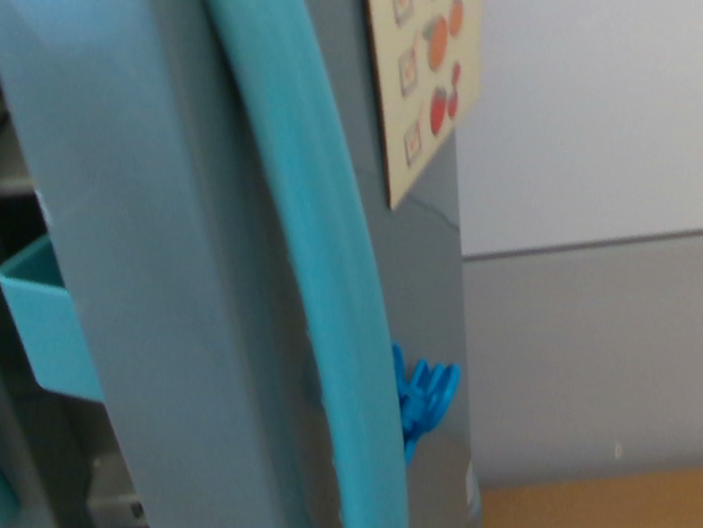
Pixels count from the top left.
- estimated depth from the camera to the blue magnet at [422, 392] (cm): 27.3
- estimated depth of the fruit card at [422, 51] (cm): 26.5
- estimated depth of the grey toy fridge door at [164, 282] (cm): 19.1
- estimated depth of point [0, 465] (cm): 34.5
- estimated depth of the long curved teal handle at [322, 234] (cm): 18.8
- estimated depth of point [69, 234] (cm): 19.3
